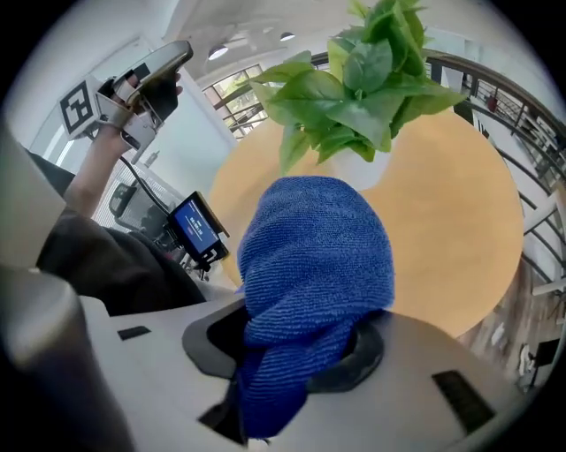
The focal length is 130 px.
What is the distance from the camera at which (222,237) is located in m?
0.289

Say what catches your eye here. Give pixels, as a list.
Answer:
- blue cloth (314, 257)
- small white pot (358, 169)

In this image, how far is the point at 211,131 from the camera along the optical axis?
1372 millimetres

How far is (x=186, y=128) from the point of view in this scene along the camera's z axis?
45.13 inches

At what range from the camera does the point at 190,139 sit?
1.241m

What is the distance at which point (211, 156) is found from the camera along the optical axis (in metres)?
1.531

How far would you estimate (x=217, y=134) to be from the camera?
1441mm

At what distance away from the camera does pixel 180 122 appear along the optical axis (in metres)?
1.069

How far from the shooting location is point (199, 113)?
1158 mm
